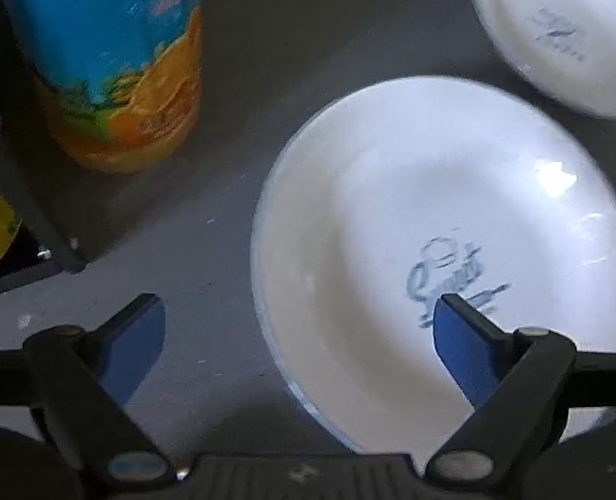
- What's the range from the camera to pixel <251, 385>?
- Approx. 25.9 cm.
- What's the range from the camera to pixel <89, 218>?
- Approx. 26.9 cm.
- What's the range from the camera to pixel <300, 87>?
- Approx. 31.6 cm.
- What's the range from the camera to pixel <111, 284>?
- Approx. 26.1 cm.
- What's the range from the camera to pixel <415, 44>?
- Approx. 34.2 cm.
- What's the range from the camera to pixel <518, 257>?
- Approx. 29.6 cm.
